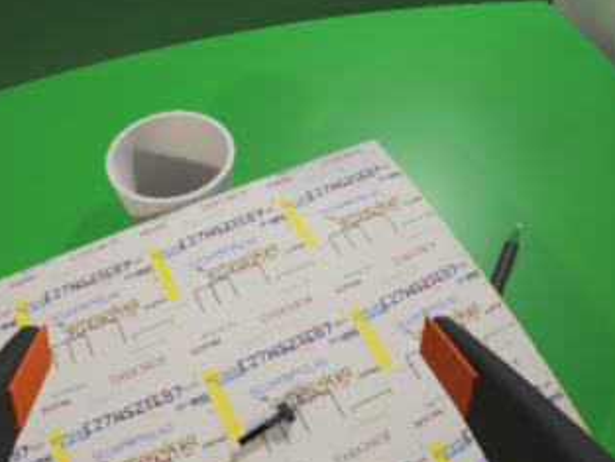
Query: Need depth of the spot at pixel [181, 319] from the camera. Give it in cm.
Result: 24.6 centimetres.
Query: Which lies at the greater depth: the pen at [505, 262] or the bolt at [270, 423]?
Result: The pen.
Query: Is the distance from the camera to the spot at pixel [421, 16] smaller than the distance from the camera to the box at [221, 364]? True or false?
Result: False.
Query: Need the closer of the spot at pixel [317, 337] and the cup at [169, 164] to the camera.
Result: The spot at pixel [317, 337].
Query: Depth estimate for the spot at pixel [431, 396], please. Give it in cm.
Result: 23.1 centimetres.
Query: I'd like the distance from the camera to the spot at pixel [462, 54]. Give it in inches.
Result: 20.6 inches.
